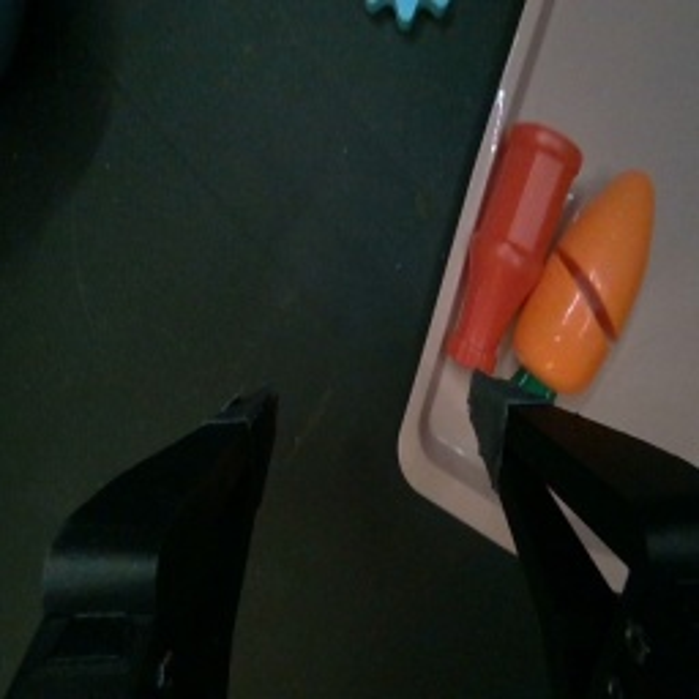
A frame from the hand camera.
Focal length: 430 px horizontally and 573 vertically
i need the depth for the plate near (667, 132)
~7.2in
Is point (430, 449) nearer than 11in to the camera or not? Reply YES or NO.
YES
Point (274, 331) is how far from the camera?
~8.1in
